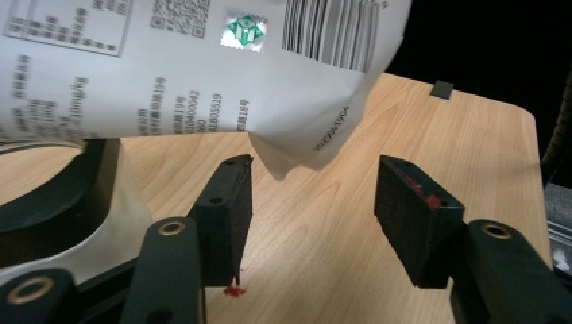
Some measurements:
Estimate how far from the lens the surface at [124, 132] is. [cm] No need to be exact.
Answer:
The depth is 9cm.
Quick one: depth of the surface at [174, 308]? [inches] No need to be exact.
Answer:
Close to 2in.
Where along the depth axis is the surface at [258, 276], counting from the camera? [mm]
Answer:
Depth: 157mm.
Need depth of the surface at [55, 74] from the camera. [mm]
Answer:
Its depth is about 75mm.
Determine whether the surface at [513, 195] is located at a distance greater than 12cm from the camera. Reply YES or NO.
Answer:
YES
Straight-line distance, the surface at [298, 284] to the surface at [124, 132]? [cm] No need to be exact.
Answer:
About 11cm, straight-line.
